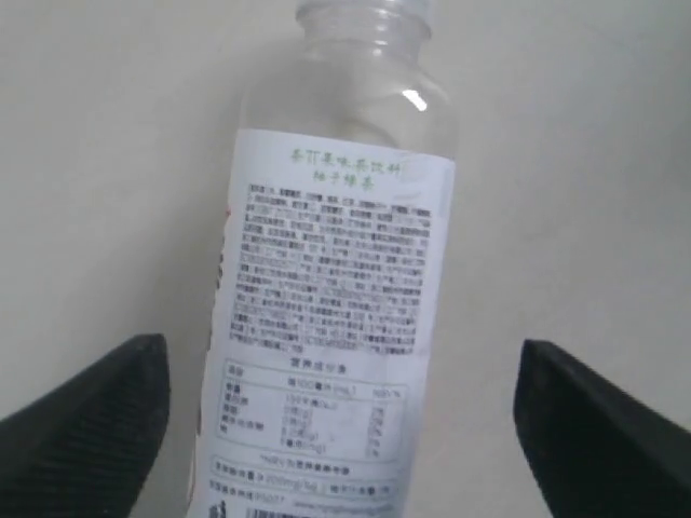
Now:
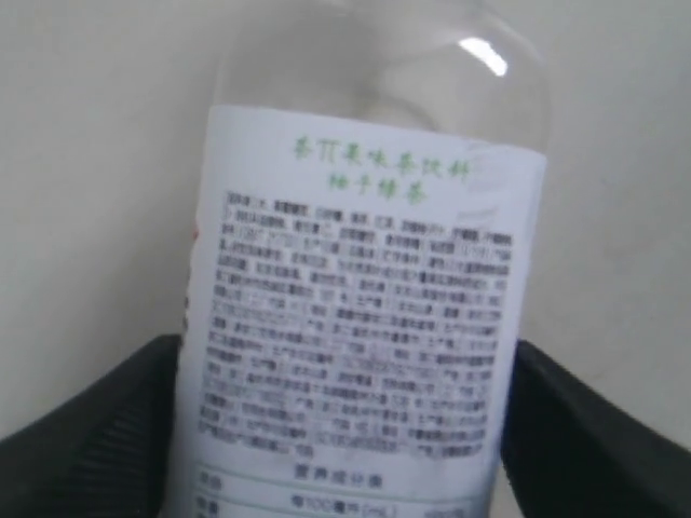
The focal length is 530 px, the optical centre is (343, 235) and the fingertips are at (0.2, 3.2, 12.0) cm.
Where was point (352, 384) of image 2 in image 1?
[328, 305]
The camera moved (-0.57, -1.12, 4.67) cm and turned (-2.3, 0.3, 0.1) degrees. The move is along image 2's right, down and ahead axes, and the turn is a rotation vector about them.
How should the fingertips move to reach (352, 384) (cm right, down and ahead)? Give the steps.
Same point in image 1: (328, 305)
Lens distortion: small
Corrected for the turn = (328, 305) rotated by (2.3, -0.3, -0.1) degrees = (325, 283)
Parallax in y = 283 - 384 = -101 px
Pixels from centre = 283 - 235 = 48 px
Depth = (focal length × move down - pixels from centre × move ahead) / parallax = (530 × (-1.12) - 48 × 4.67) / (-101) = (-593.6 - 224.16) / (-101) = -817.76 / (-101) = 8.1 cm
Right of the camera = (x - centre x) × depth / focal length = (352 - 343) × 8.1 / 530 = 0.1 cm
Down from the camera = (y - centre y) × depth / focal length = (384 - 235) × 8.1 / 530 = 2.3 cm
From the fingertips = (right, down, depth) - fingertips = (0.1, 2.3, 8.1) - (0.2, 3.2, 12.0) = (-0.1, -0.9, -3.9) cm
Between the fingers? no
